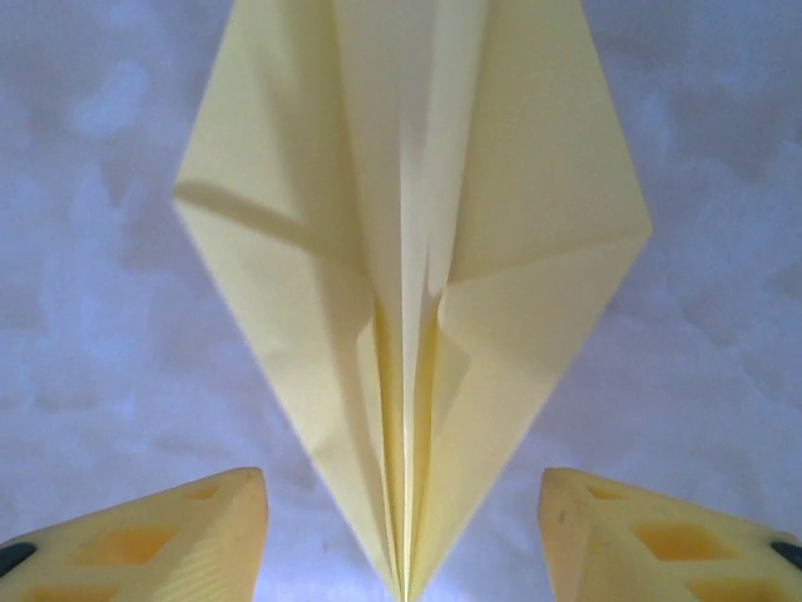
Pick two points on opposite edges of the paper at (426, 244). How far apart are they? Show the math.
True size: about 11.0 cm
Opposite edges: (248, 341), (623, 139)
Apparent size = sqrt((623 - 248)^2 + (341 - 139)^2) = 426 px
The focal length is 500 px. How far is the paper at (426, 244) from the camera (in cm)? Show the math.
Distance = focal length * true size / apparent size = 500 * 11.0 / 426 = 12.9 cm
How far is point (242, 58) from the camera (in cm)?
11.8
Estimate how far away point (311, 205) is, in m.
0.128
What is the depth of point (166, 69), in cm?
14.0
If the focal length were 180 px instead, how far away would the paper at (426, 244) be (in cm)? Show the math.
Distance = focal length * true size / apparent size = 180 * 11.0 / 426 = 4.6 cm
